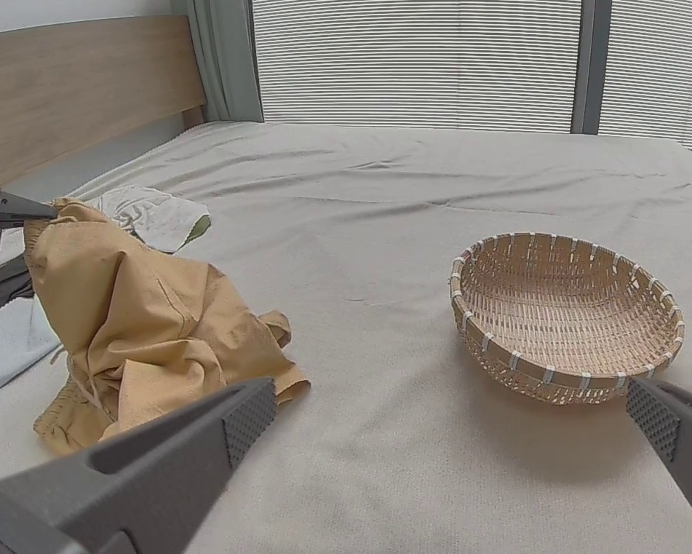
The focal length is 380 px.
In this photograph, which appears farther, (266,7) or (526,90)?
(266,7)

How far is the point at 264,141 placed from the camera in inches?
49.56

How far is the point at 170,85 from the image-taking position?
137.4cm

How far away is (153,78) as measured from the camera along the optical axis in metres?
1.297

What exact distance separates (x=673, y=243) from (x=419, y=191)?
21.04 inches

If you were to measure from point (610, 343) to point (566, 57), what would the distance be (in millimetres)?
1207

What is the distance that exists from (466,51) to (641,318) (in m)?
1.200

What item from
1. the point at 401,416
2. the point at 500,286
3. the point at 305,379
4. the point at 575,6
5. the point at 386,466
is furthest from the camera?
the point at 575,6

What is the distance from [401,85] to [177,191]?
2.979ft

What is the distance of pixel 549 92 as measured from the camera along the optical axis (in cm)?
115.9

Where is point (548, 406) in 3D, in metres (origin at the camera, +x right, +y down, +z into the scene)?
(0.196, 0.140, 0.349)

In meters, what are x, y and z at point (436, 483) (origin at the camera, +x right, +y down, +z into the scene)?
(0.071, 0.186, 0.322)

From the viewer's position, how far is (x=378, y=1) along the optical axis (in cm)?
118.4

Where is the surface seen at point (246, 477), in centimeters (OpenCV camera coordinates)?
(-10.1, 19.1, 36.0)

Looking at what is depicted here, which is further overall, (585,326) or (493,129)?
(493,129)

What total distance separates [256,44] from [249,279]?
1.280 metres

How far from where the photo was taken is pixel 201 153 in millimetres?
1198

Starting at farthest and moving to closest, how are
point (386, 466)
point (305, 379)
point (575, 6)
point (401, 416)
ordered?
point (575, 6) > point (305, 379) > point (401, 416) > point (386, 466)

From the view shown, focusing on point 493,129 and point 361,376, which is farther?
point 493,129

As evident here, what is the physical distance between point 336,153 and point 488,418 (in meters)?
0.904

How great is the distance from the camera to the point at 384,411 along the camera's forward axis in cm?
39.5

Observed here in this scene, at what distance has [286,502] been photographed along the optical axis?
0.335 meters

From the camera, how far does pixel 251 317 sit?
44.8cm
